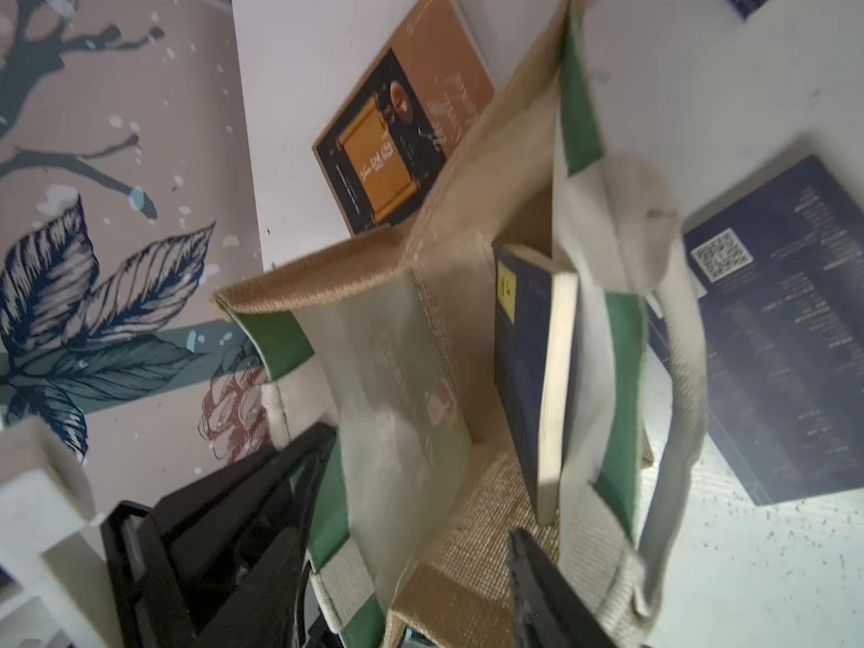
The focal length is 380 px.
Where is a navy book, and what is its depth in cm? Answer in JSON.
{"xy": [824, 326], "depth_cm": 23.7}
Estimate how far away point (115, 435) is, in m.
0.500
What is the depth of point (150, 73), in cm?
50.5
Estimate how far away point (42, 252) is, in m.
0.433
